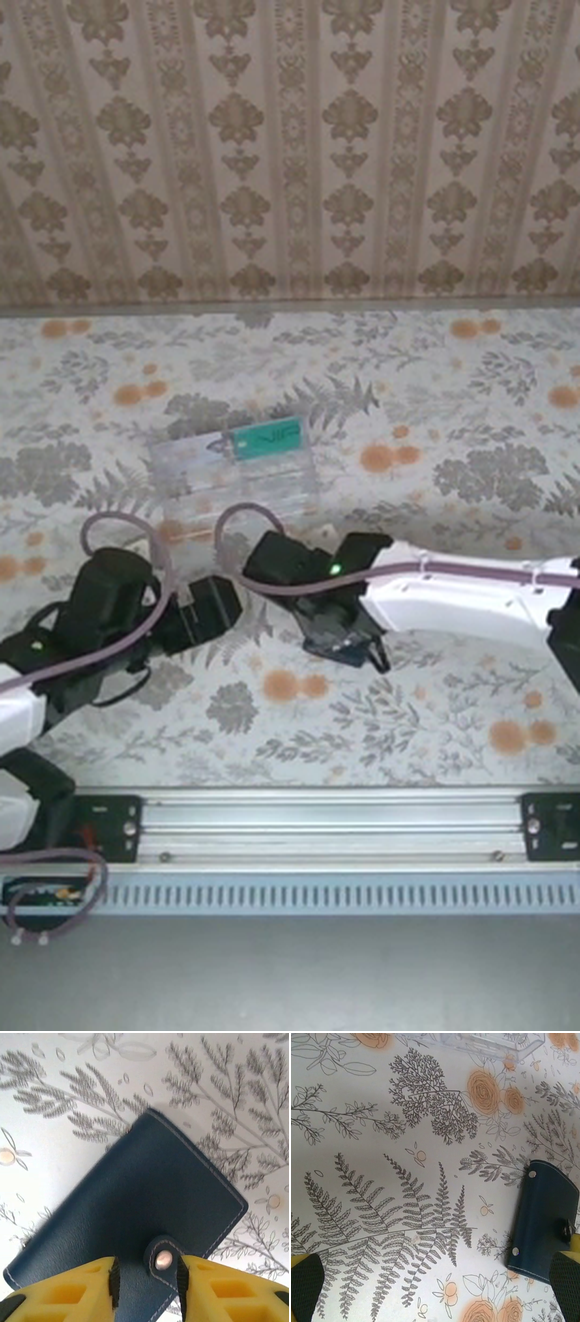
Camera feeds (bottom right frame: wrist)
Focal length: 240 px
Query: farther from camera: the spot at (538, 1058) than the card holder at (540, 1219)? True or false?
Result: True.
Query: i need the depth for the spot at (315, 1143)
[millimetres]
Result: Approx. 128 millimetres.
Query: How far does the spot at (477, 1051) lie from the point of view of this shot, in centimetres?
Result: Approx. 20.8 centimetres.
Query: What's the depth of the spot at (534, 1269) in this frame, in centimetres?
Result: Approx. 20.2 centimetres.
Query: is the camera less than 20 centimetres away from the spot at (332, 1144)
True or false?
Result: True.
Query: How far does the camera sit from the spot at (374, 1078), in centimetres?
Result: Approx. 15.0 centimetres.
